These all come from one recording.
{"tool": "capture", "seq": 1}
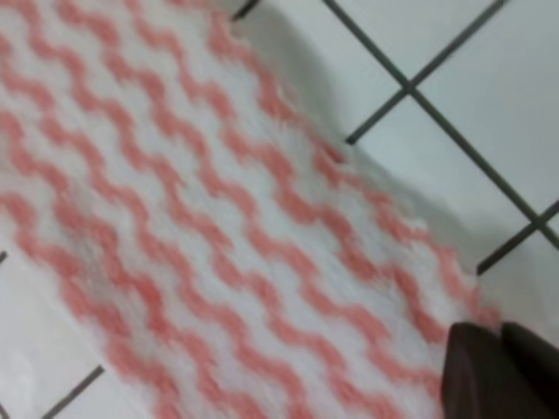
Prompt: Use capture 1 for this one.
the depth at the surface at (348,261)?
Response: Looking through the camera, the surface at (348,261) is about 5.8 in away.

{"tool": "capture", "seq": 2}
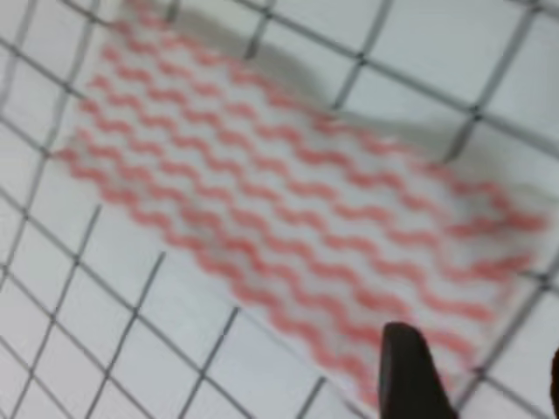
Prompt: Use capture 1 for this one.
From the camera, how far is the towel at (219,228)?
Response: Along the camera's viewing axis, the towel at (219,228) is 6.1 in out.

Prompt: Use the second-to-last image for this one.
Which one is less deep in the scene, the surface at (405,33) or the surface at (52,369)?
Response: Checking the surface at (405,33) against the surface at (52,369), the one with less depth is the surface at (405,33).

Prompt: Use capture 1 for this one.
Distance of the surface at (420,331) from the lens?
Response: The range from the camera to the surface at (420,331) is 5.7 in.

